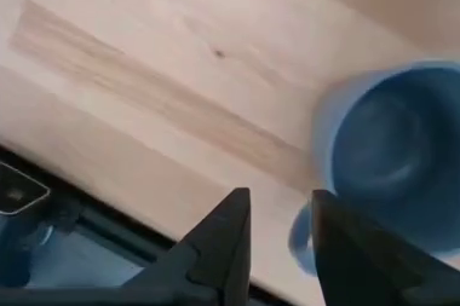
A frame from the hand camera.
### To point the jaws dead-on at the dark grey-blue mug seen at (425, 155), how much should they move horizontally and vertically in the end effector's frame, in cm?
Shift 10.3cm to the right and 4.5cm down.

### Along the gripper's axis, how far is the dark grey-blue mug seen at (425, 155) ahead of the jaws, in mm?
137mm forward.

